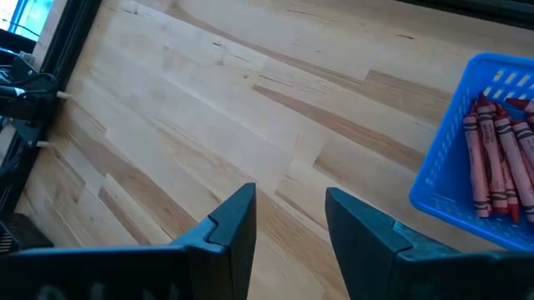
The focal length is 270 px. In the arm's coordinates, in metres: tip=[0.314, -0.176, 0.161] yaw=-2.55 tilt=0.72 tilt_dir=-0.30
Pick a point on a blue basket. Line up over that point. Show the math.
Blue basket: at (497, 73)
Going straight down, the gripper lands at: (370, 197)
Error right in the picture ≈ 0.097 m
Error up in the picture ≈ 0.083 m
Picture right, in the arm's axes = (cos(yaw), sin(yaw)) = (cos(-2.55), sin(-2.55)) = (-0.830, -0.558)
Picture up, in the arm's axes = (-sin(yaw), cos(yaw)) = (0.558, -0.830)
Move = error right × picture right + error up × picture up = 0.097 × (-0.830, -0.558) + 0.083 × (0.558, -0.830) = (-0.034, -0.123) m
Goal = tip + move = (0.314, -0.176) + (-0.034, -0.123) = (0.280, -0.299) m
Length of the move = √((-0.034)² + (-0.123)²) = 0.128 m
Lined up to begin with (within 0.02 m)? 0.128 ≥ 0.02, so no
